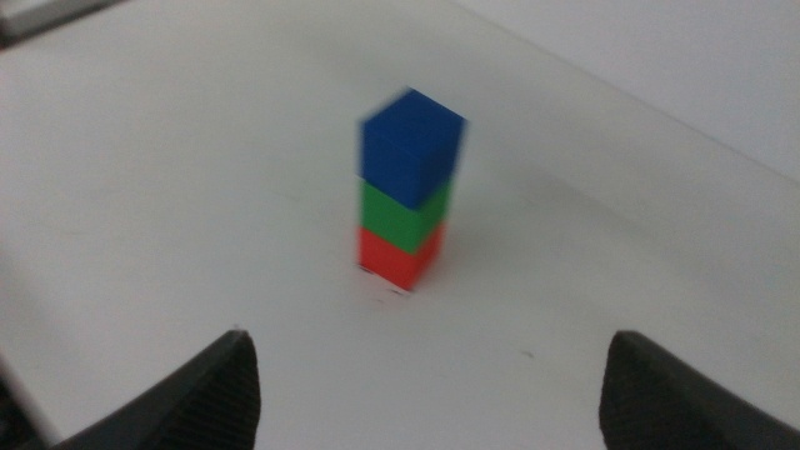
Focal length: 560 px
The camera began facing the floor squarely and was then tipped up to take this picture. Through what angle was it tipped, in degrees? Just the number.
39
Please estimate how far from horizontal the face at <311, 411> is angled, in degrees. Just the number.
0
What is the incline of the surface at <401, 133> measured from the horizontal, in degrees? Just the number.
1
